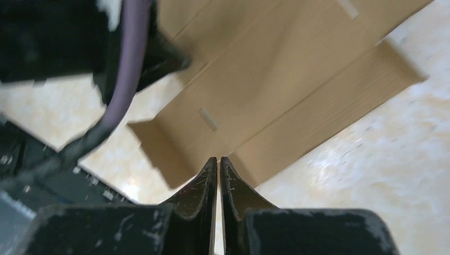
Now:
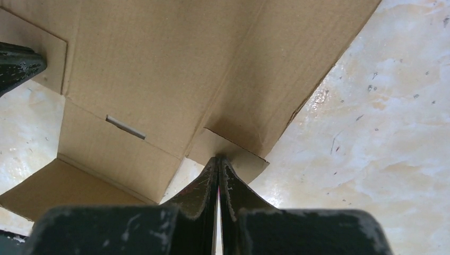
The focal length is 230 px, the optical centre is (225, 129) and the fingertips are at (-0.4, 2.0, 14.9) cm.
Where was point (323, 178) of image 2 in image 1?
[331, 181]
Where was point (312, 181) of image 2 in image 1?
[323, 182]
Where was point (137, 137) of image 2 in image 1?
[210, 128]
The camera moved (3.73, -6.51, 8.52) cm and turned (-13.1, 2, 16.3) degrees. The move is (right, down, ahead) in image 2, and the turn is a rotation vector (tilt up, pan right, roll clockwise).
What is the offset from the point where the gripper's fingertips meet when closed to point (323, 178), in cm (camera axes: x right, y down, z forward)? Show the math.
In image 1: (331, 181)
Lens distortion: small
Without the rotation = (331, 181) rotated by (13.1, -2, -16.3) degrees = (323, 98)
Shift in y = 98 − 178 = -80 px
Pixels from centre = 98 − 129 = -31 px
Depth = (focal length × move down − pixels from centre × move ahead) ÷ shift = (230 × (-6.51) − (-31) × 8.52) ÷ (-80) = (-1497.3 − (-264.12)) ÷ (-80) = -1233.18 ÷ (-80) = 15.4 cm
Right of the camera = (x − centre x) × depth ÷ focal length = (323 − 225) × 15.4 ÷ 230 = 6.6 cm
Down from the camera = (y − centre y) × depth ÷ focal length = (178 − 129) × 15.4 ÷ 230 = 3.3 cm
From the fingertips = (right, down, depth) − fingertips = (6.6, 3.3, 15.4) − (-0.4, 2.0, 14.9) = (7.0, 1.3, 0.5) cm
If I closed now, would that point be between the fingertips? no
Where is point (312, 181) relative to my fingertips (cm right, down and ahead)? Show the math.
In image 1: (323, 182)
Lens distortion: small
Without the rotation = (323, 182) rotated by (13.1, -2, -16.3) degrees = (316, 101)
Shift in y = 101 − 181 = -80 px
Pixels from centre = 101 − 129 = -28 px
Depth = (focal length × move down − pixels from centre × move ahead) ÷ shift = (230 × (-6.51) − (-28) × 8.52) ÷ (-80) = (-1497.3 − (-238.56)) ÷ (-80) = -1258.74 ÷ (-80) = 15.7 cm
Right of the camera = (x − centre x) × depth ÷ focal length = (312 − 225) × 15.7 ÷ 230 = 5.9 cm
Down from the camera = (y − centre y) × depth ÷ focal length = (181 − 129) × 15.7 ÷ 230 = 3.5 cm
From the fingertips = (right, down, depth) − fingertips = (5.9, 3.5, 15.7) − (-0.4, 2.0, 14.9) = (6.3, 1.5, 0.8) cm
If I closed now, would that point be between the fingertips? no
